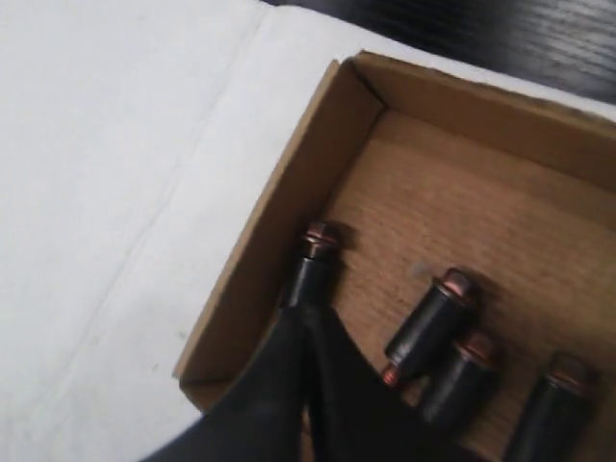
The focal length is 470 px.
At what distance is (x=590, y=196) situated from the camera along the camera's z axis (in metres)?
0.175

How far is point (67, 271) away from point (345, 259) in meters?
0.197

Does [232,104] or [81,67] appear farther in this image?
[81,67]

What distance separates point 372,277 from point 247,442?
0.152 meters

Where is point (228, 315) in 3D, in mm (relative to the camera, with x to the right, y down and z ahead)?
(-36, 47, 211)

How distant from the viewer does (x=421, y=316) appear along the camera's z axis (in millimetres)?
182

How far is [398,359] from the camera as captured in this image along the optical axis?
184mm

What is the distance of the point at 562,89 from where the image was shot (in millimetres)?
190

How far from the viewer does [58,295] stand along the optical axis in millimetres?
310

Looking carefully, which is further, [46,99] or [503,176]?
[46,99]

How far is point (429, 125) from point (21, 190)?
30.0 cm

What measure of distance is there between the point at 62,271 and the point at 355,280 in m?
0.208

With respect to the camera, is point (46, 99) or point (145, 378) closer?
point (145, 378)

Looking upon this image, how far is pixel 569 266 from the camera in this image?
17.6 cm

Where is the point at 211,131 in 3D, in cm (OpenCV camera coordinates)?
(-5.7, -4.5, 27.3)

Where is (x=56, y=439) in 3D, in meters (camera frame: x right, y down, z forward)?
(-0.152, 0.138, 0.286)

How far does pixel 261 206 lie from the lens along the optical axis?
0.202m

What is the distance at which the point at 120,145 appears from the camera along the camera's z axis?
1.012ft

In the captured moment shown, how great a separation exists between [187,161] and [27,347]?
169 mm

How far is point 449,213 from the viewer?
0.655 ft

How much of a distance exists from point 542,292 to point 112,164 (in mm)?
259

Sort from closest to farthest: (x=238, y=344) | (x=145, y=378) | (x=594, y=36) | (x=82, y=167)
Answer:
1. (x=594, y=36)
2. (x=238, y=344)
3. (x=145, y=378)
4. (x=82, y=167)

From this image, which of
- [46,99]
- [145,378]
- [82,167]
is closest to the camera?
[145,378]
